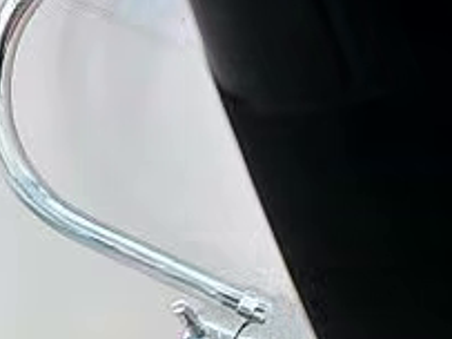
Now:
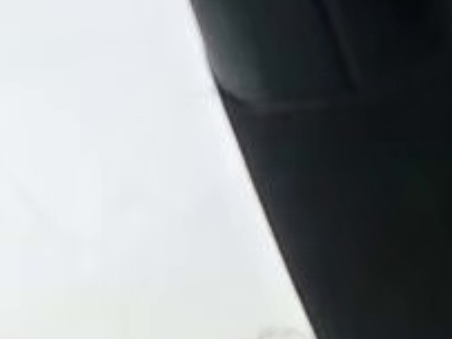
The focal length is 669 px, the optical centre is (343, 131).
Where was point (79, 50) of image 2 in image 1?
out of view
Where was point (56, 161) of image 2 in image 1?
out of view
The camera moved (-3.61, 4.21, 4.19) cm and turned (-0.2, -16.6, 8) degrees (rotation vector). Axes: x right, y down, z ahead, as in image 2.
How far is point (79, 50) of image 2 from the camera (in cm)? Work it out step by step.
Same point in image 1: out of view, so can't triangulate
Depth ≈ 49.4 cm
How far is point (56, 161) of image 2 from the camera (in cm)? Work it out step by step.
Same point in image 1: out of view, so can't triangulate
Depth ≈ 51.7 cm
